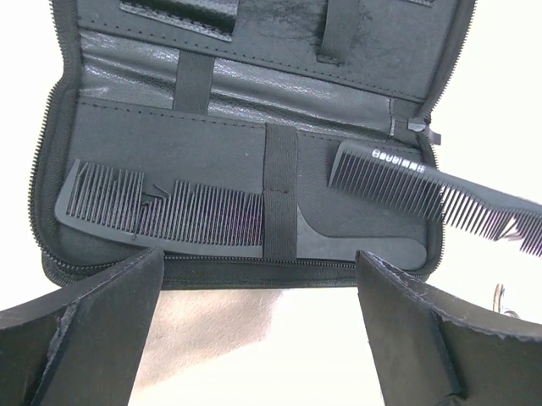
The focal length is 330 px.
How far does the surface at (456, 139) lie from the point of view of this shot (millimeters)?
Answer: About 243mm.
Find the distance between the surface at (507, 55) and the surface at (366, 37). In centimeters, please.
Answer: About 16.4cm.
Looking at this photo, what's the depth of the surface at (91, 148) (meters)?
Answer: About 0.157m.
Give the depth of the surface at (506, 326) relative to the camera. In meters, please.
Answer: About 0.067m.
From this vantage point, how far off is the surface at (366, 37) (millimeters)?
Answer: About 196mm.
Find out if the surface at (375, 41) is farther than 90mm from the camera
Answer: Yes.
